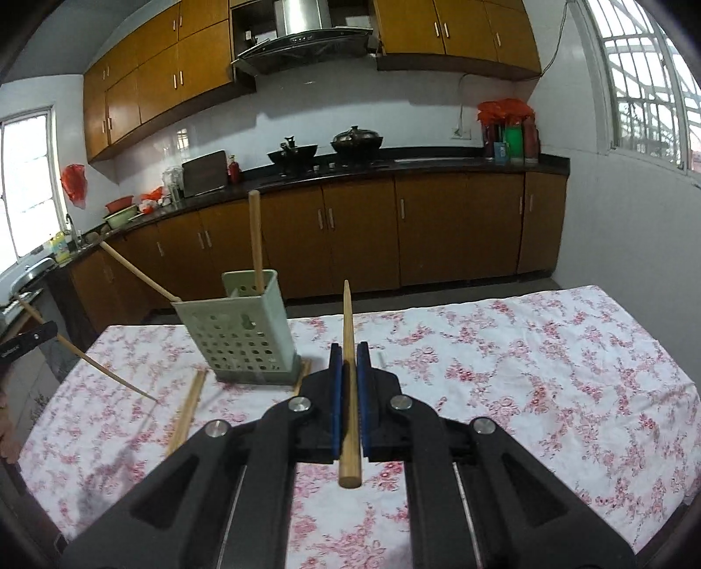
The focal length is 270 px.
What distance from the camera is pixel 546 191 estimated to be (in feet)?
4.113

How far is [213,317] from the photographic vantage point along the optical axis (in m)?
0.286

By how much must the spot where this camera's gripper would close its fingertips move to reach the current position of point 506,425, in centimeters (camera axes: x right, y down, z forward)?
(17.5, 11.9, 10.4)

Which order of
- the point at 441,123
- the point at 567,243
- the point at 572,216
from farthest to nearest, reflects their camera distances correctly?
the point at 441,123 > the point at 567,243 > the point at 572,216

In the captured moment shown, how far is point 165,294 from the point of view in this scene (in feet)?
0.887

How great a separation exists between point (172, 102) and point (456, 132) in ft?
6.629

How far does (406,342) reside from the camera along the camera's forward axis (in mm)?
388

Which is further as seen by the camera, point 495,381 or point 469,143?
point 469,143

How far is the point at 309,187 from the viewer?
1.340 meters

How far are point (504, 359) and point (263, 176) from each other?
1951mm

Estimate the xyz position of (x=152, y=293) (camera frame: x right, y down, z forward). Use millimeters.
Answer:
(-1514, 58, 1679)

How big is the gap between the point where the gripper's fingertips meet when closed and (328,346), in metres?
0.277

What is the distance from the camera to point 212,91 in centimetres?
122.8

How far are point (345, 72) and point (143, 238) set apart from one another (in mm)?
1834

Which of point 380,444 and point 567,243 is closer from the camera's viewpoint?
point 380,444

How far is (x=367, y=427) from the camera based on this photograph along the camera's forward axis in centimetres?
7.0

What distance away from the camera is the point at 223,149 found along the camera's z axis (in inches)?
67.78

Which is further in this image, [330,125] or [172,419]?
[330,125]

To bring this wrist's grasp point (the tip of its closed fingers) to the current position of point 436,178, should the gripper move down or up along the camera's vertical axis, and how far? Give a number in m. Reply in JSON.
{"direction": "up", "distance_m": 0.603}

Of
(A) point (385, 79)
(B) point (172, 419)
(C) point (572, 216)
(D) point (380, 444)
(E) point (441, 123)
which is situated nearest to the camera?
(D) point (380, 444)

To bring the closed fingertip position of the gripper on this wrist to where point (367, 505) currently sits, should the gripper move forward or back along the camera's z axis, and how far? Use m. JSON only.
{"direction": "forward", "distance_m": 0.058}

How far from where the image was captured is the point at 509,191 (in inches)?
50.70

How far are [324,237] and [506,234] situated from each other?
1090 mm

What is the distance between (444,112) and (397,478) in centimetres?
207.4

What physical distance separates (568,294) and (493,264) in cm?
119.4

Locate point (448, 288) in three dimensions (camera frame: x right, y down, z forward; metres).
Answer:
(0.637, 0.017, 1.636)

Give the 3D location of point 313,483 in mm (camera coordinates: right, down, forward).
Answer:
(-35, 197, 212)
